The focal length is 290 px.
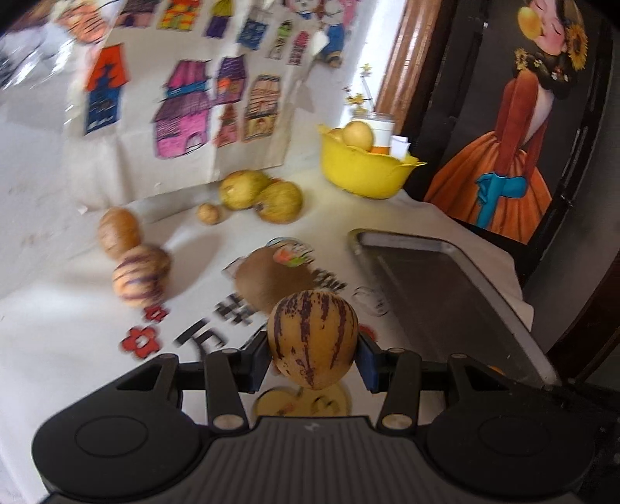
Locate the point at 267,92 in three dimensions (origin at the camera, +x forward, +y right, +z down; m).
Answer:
(0.354, -0.063, -0.251)

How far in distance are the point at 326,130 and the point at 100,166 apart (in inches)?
17.56

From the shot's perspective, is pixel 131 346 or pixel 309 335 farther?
pixel 131 346

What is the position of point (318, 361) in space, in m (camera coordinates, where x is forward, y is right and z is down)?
(0.124, 0.003, 0.042)

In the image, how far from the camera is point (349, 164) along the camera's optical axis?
1.546 feet

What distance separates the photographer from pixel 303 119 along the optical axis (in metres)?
0.482

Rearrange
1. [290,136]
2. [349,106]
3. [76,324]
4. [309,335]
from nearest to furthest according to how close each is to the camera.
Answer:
[309,335] → [76,324] → [290,136] → [349,106]

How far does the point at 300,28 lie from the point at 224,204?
11.48 inches

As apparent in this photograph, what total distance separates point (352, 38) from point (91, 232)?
1.913 ft

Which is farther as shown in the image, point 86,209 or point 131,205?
point 131,205

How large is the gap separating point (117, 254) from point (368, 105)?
52.9 cm

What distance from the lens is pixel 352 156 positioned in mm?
455

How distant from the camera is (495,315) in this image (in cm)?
31.6

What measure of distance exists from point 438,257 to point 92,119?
0.462m

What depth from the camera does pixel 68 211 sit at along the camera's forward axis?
0.627ft

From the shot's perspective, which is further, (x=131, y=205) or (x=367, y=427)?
(x=131, y=205)

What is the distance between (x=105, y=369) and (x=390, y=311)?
0.839ft

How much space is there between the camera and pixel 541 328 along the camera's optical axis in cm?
107.5

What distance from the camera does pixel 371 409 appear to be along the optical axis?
7.25 inches

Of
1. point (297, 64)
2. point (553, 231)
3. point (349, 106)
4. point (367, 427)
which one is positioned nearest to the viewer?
point (367, 427)

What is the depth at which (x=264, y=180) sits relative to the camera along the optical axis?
1.187 feet

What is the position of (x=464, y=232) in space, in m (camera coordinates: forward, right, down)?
(0.551, 0.326, -0.078)

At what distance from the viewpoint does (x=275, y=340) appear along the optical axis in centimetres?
13.0
